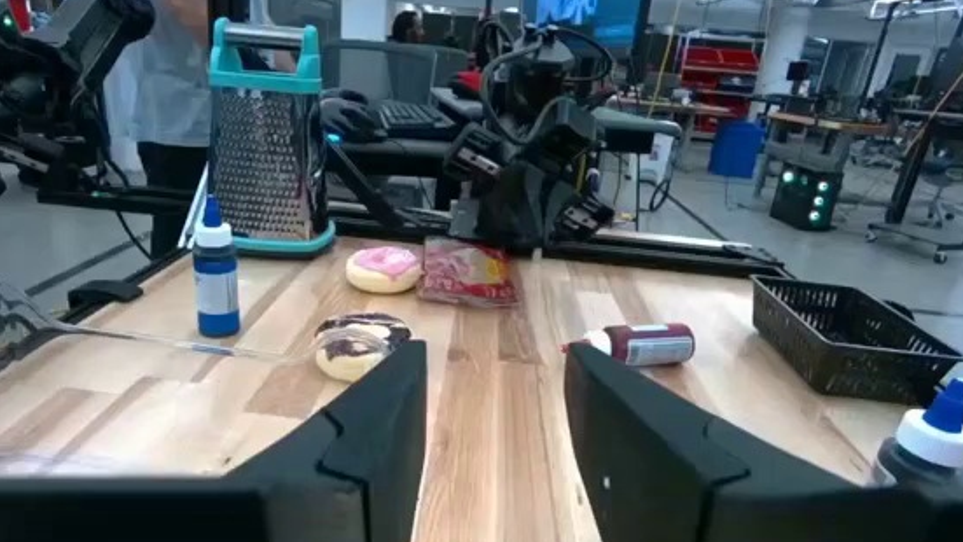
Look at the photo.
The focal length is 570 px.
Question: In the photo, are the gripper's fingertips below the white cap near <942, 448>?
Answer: No

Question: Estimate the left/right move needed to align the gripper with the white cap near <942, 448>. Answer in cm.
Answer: Right by 22.4 cm

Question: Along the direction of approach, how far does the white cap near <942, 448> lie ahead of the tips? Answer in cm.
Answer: ~12.5 cm

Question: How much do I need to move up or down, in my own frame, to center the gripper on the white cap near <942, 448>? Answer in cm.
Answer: Down by 11.7 cm

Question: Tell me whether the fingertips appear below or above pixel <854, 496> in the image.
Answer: Above

